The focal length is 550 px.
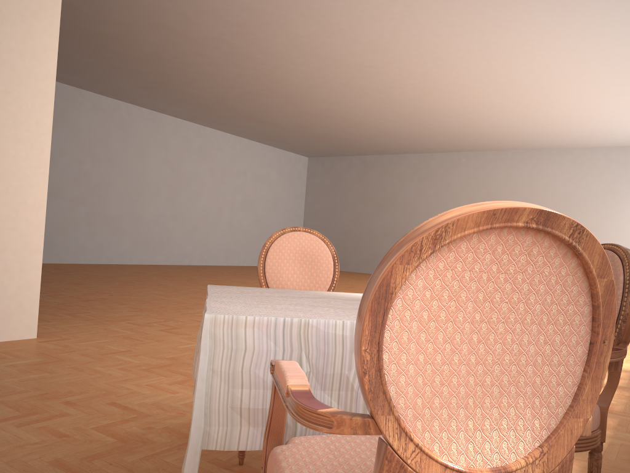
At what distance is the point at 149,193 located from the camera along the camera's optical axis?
14.2 metres

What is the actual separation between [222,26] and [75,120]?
19.4 feet

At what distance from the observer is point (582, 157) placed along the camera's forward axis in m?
14.8

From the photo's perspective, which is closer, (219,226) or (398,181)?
(219,226)

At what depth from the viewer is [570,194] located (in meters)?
15.0

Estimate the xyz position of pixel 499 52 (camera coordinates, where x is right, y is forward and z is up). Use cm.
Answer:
(284, 837, 293)

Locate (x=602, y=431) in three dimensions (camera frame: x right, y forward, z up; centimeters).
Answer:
(89, 169, -58)

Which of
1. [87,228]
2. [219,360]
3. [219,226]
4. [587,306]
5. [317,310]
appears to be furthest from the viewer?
[219,226]

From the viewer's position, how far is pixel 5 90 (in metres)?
3.80

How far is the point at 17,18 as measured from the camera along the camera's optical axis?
3.84 metres

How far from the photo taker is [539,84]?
32.0ft

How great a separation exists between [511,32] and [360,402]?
25.0 ft

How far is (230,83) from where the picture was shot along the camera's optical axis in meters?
11.1

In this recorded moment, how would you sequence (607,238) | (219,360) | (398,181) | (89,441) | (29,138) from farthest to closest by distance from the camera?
(398,181) > (607,238) > (29,138) > (89,441) > (219,360)

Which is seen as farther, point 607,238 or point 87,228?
point 607,238

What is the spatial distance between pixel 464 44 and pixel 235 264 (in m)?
10.7

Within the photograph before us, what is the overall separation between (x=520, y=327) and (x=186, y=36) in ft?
29.2

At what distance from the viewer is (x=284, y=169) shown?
1886 centimetres

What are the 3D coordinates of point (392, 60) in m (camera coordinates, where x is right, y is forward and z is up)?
(1.30, 9.10, 3.04)

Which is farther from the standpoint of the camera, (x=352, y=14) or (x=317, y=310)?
(x=352, y=14)

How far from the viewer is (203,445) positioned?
123 cm

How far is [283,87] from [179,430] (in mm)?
9659

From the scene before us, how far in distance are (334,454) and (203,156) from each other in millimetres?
15250
